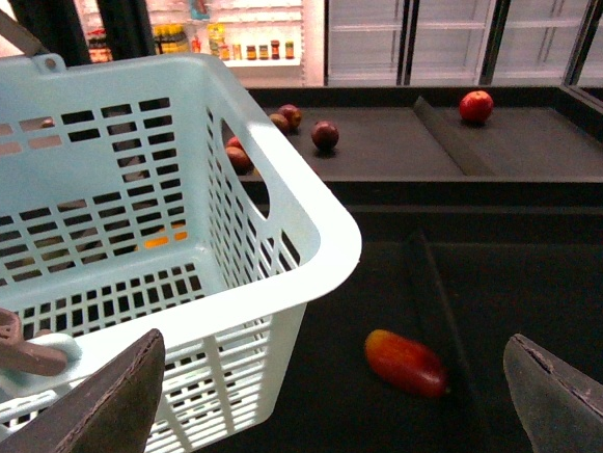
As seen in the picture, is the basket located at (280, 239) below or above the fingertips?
above
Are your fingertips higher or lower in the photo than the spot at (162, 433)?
higher
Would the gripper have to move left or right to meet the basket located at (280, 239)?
left
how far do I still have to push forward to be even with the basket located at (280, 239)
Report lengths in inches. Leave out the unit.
5
